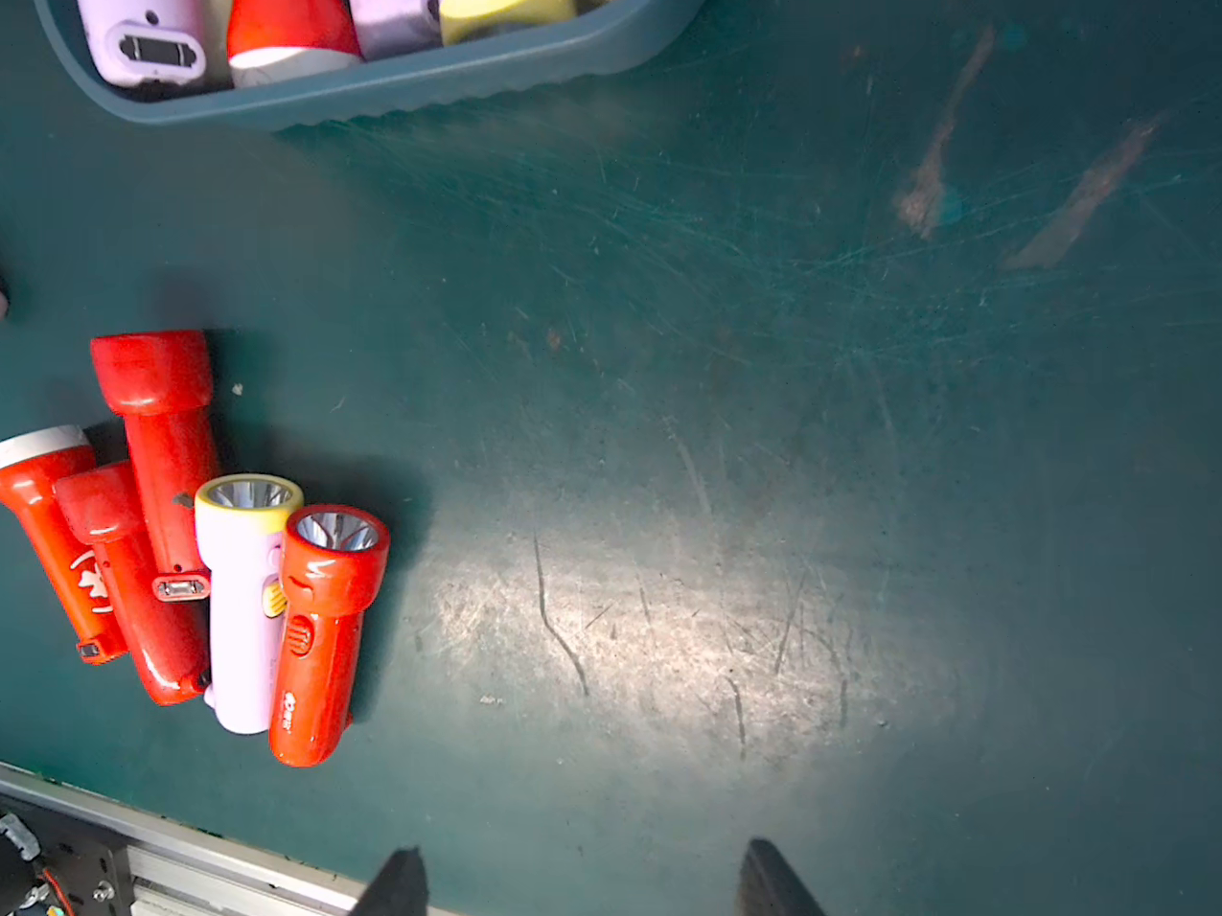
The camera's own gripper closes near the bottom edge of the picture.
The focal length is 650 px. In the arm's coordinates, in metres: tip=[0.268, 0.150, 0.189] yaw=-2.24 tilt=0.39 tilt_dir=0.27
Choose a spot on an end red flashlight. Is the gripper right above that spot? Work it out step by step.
End red flashlight: at (151, 369)
Spot straight below the gripper: (715, 567)
Gap right in the picture ≈ -0.246 m
Gap up in the picture ≈ 0.072 m
Picture right, in the arm's axes = (cos(yaw), sin(yaw)) = (cos(-2.24), sin(-2.24)) = (-0.620, -0.784)
Picture up, in the arm's axes = (-sin(yaw), cos(yaw)) = (0.784, -0.620)
Move = gap right × picture right + gap up × picture up = -0.246 × (-0.620, -0.784) + 0.072 × (0.784, -0.620) = (0.209, 0.148) m
Goal = tip + move = (0.268, 0.150) + (0.209, 0.148) = (0.477, 0.298) m
Distance to move = √(0.209² + 0.148²) = 0.256 m
Lined up (within 0.02 m)? 0.256 ≥ 0.02, so no
